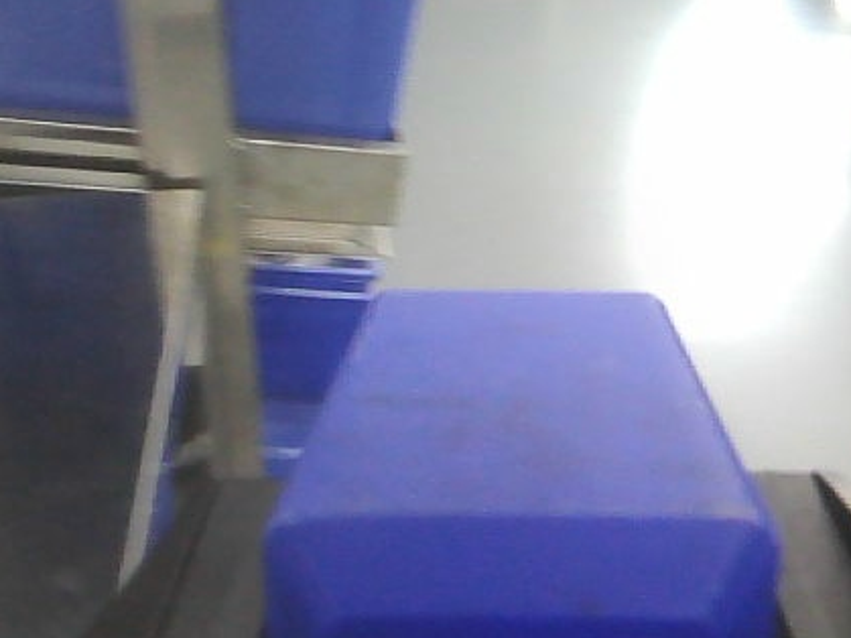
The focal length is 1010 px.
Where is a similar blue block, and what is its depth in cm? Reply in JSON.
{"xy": [516, 448], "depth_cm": 9.2}
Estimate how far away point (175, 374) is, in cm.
51.9
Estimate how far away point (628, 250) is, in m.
2.100
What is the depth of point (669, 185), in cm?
236.6
